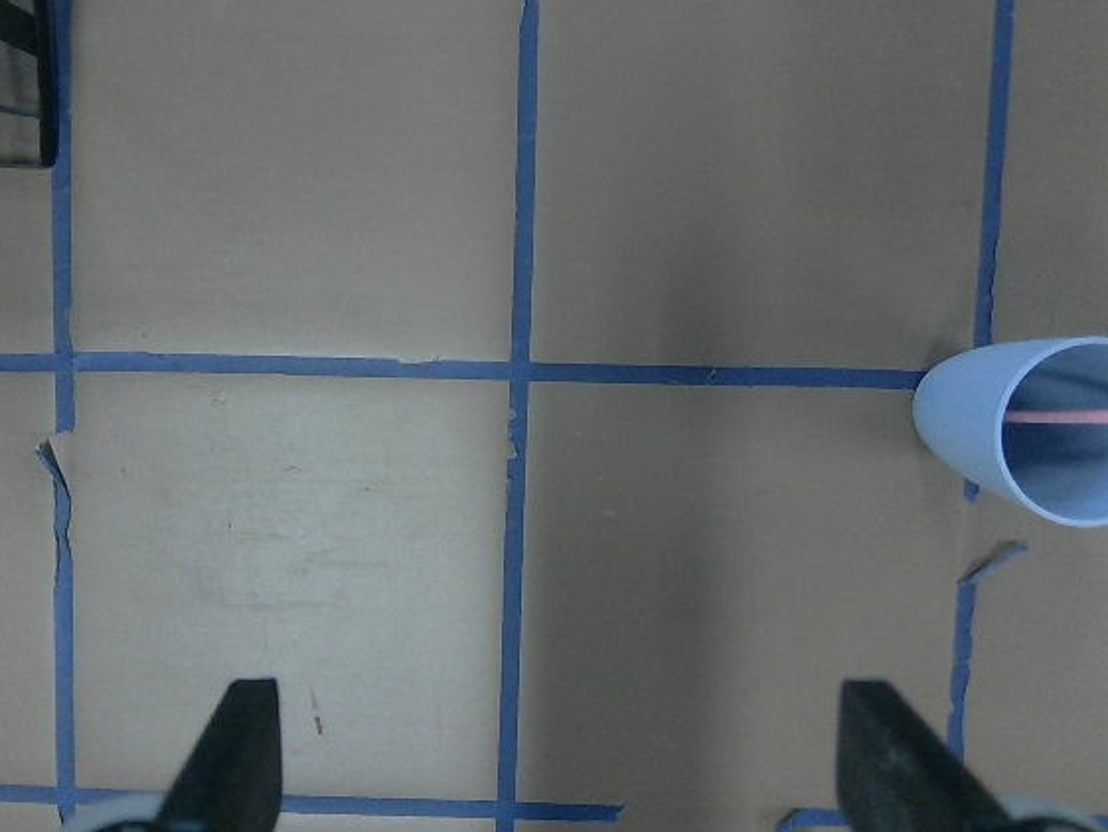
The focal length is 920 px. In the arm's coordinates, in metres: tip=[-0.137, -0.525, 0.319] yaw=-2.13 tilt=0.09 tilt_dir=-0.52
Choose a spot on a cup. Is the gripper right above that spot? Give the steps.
Cup: at (1026, 429)
Spot straight below the gripper: (513, 469)
Error right in the picture ≈ 0.266 m
Error up in the picture ≈ 0.016 m
Picture right, in the arm's axes = (cos(yaw), sin(yaw)) = (cos(-2.13), sin(-2.13)) = (-0.531, -0.848)
Picture up, in the arm's axes = (-sin(yaw), cos(yaw)) = (0.848, -0.531)
Move = error right × picture right + error up × picture up = 0.266 × (-0.531, -0.848) + 0.016 × (0.848, -0.531) = (-0.128, -0.234) m
Goal = tip + move = (-0.137, -0.525) + (-0.128, -0.234) = (-0.265, -0.759) m
Length of the move = √((-0.128)² + (-0.234)²) = 0.267 m
Lined up (within 0.02 m)? 0.267 ≥ 0.02, so no
